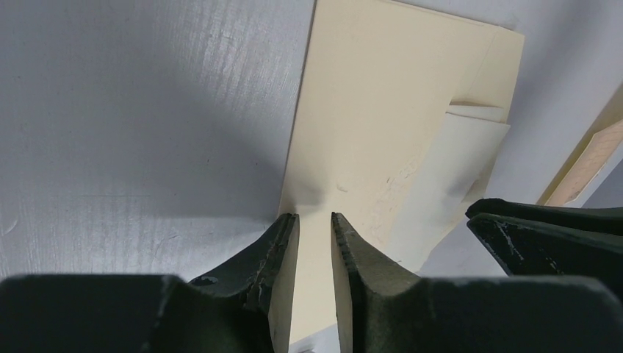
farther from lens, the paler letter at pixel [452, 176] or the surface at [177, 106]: the paler letter at pixel [452, 176]
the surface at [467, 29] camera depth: 0.16 m
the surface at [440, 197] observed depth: 0.25 m
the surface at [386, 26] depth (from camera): 0.13 m
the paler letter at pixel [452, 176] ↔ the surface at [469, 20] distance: 0.11 m
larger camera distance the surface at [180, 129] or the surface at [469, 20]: the surface at [469, 20]
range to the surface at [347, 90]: 0.14 m
